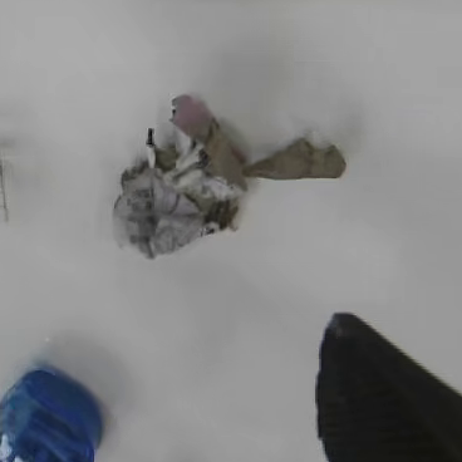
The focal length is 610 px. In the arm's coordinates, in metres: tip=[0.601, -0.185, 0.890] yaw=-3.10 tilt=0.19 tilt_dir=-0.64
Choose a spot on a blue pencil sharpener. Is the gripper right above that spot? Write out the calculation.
Blue pencil sharpener: pixel (48, 416)
Spot straight below the gripper: (185, 204)
Offset right in the picture ≈ -0.046 m
Offset up in the picture ≈ -0.077 m
Picture right, in the arm's axes = (cos(yaw), sin(yaw)) = (cos(-3.10), sin(-3.10)) = (-0.999, -0.042)
Picture up, in the arm's axes = (-sin(yaw), cos(yaw)) = (0.042, -0.999)
Move = offset right × picture right + offset up × picture up = -0.046 × (-0.999, -0.042) + (-0.077) × (0.042, -0.999) = (0.043, 0.079) m
Goal = tip + move = (0.601, -0.185) + (0.043, 0.079) = (0.644, -0.106) m
Length of the move = √(0.043² + 0.079²) = 0.090 m
Lined up (within 0.02 m)? 0.090 ≥ 0.02, so no
